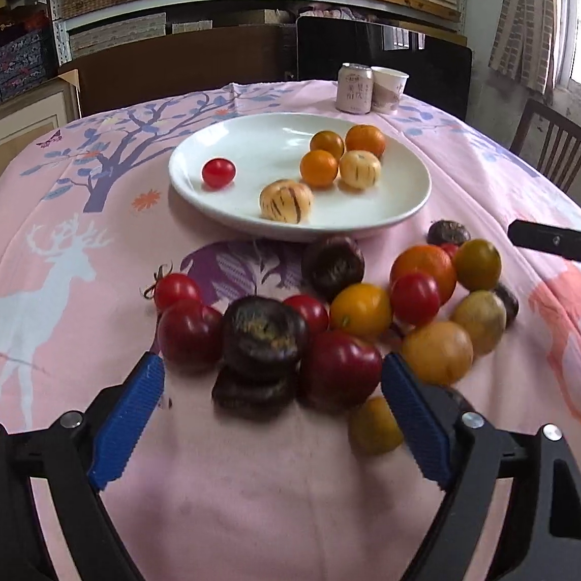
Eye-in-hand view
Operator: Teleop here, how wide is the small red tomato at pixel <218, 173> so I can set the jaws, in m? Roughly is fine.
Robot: 0.03 m
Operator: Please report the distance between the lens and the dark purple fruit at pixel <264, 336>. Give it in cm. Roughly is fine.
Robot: 14 cm
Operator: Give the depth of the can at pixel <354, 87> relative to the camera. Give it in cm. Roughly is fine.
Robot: 46 cm
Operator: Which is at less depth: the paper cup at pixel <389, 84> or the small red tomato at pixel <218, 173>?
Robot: the small red tomato
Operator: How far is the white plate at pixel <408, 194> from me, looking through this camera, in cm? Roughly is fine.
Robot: 27 cm
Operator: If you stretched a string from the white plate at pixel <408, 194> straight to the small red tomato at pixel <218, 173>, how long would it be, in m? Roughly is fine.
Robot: 0.18 m
